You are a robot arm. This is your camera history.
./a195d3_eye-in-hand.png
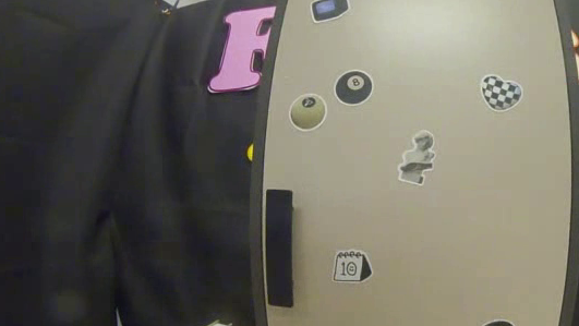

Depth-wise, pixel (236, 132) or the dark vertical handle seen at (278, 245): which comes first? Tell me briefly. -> The dark vertical handle seen at (278, 245) is closer.
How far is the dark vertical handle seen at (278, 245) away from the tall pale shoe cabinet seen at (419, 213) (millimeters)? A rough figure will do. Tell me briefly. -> Best guess: 152 mm.
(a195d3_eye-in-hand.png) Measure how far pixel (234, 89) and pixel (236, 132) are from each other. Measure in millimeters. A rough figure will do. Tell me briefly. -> roughly 140 mm
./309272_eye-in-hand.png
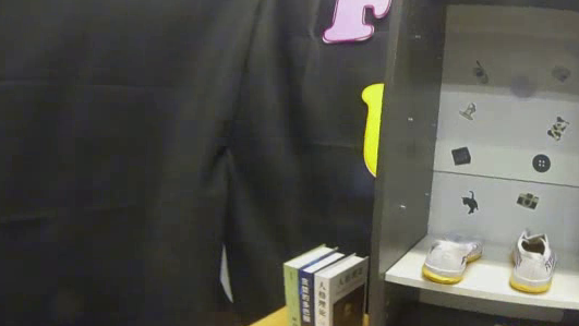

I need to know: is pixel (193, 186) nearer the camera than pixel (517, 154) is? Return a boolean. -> False
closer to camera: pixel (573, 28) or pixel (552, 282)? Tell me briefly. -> Pretty sure it's pixel (552, 282).
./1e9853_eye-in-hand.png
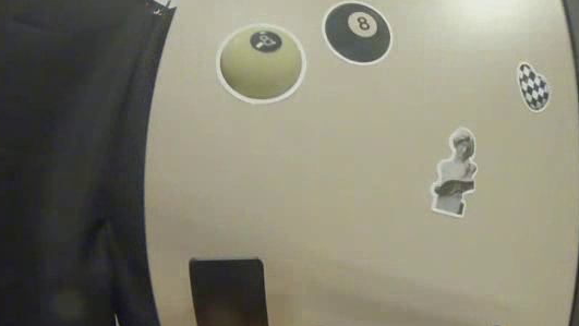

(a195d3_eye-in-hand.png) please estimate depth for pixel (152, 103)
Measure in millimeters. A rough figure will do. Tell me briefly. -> Looks like 1085 mm.
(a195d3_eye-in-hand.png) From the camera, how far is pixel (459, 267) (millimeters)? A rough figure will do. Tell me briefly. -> Pixel (459, 267) sits about 318 mm away.
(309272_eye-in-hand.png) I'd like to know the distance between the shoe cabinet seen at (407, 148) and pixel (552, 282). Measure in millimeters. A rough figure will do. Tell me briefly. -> Just about 342 mm.
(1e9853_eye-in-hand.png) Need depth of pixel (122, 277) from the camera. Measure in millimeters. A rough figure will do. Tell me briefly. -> About 845 mm.
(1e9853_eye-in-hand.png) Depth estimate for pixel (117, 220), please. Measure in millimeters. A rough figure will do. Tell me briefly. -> About 877 mm from the camera.
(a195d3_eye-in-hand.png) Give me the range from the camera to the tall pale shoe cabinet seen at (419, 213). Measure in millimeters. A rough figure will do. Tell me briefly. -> Around 341 mm.
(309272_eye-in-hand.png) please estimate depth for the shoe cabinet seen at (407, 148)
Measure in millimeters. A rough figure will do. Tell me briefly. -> It's roughly 551 mm from the lens.
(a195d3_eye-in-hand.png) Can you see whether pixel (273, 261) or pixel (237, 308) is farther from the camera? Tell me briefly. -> It would be pixel (237, 308).
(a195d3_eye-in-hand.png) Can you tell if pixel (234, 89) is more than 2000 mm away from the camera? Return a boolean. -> False
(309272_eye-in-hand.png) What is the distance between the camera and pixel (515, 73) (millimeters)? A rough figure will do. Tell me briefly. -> Depth: 610 mm.
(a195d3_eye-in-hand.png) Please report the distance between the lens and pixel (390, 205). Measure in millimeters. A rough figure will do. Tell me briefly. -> It's 352 mm away.
